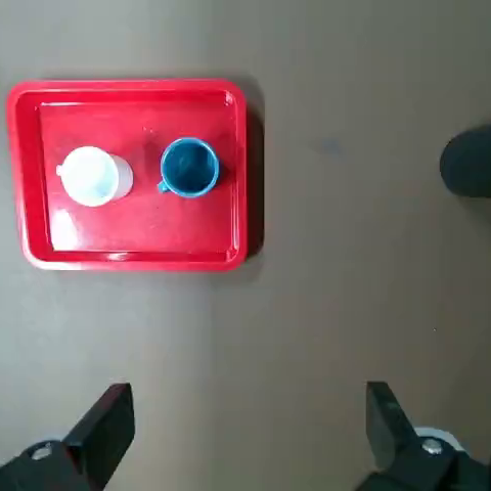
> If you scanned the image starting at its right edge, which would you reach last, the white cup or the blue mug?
The white cup.
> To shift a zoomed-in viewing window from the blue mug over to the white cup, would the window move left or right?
Left.
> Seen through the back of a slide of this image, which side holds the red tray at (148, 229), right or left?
Right.
